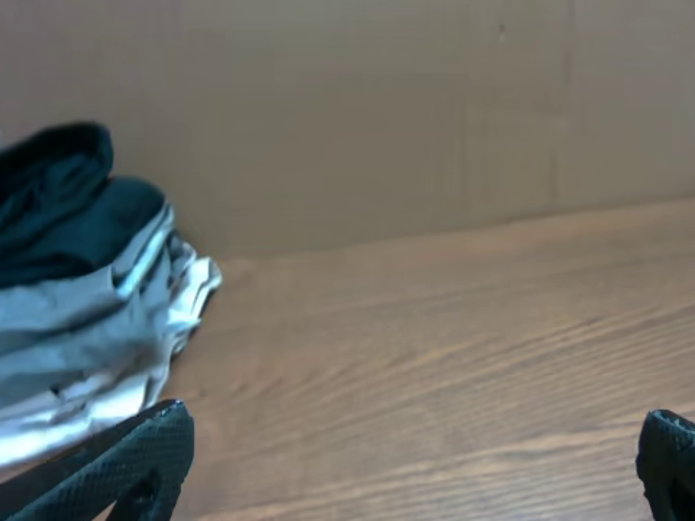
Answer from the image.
### How far does the arm still need to advance before the fingertips are even with the black garment located at (48, 217), in inches?
11

### Gripper needs to go left or right to reach the black garment located at (48, 217)?
left

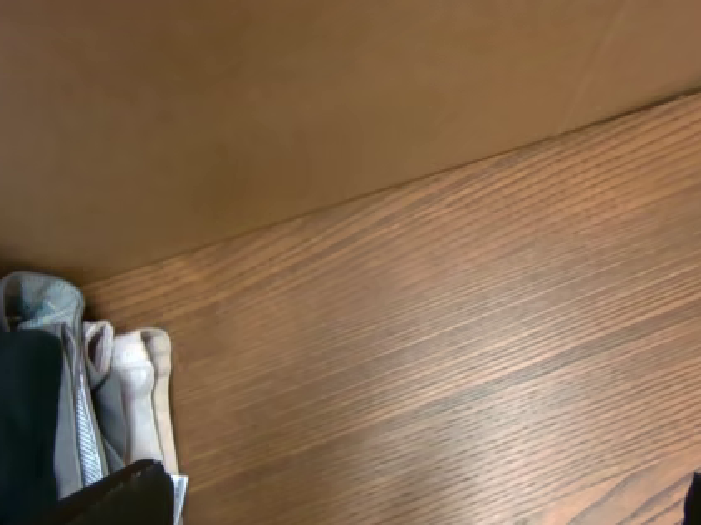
### How far does the arm still need to advance before the fingertips are even with the black garment located at (17, 359), in inches?
6

### Gripper needs to go left or right to reach the black garment located at (17, 359)?
left

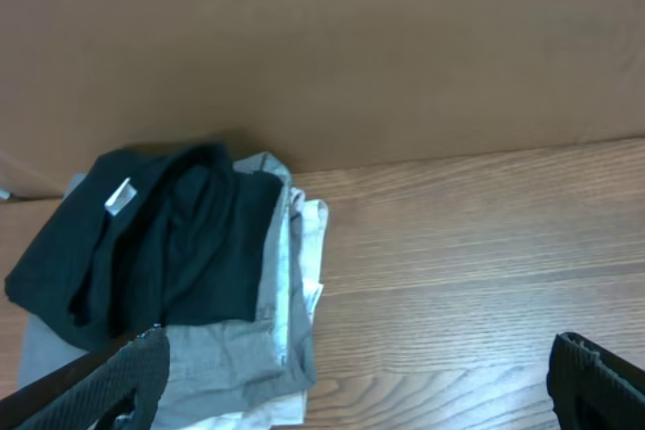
### How far does the arm still need to advance before the fingertips are even with the black garment located at (157, 263), in inches?
9

### Gripper needs to go left or right to reach the black garment located at (157, 263)?
left

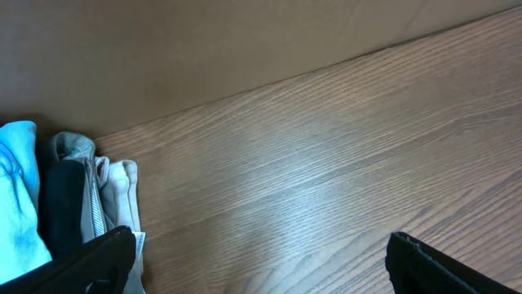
### How far does the arm still need to advance before the fingertips are even with the black garment located at (60, 199), in inches?
5

### Gripper needs to go left or right to reach the black garment located at (60, 199)?
left

